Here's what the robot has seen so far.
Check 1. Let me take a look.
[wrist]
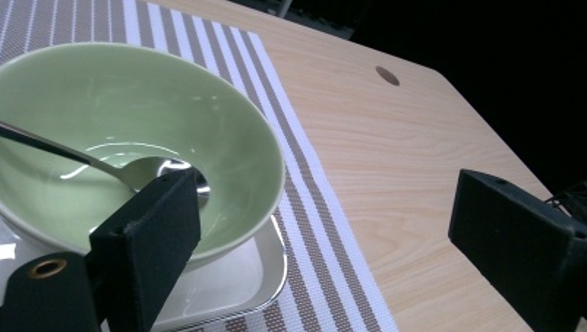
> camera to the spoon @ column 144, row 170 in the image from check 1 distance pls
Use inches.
6.8
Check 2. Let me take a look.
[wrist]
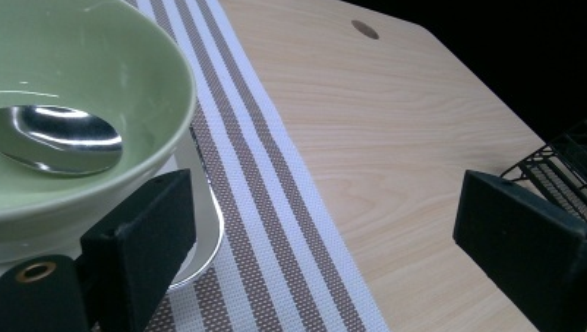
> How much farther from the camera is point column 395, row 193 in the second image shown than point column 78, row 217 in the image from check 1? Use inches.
3.9
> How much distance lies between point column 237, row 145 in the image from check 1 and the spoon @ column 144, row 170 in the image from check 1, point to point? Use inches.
2.1
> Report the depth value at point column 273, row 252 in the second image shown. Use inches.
6.8
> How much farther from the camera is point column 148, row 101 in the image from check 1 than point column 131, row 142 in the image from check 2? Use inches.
1.0
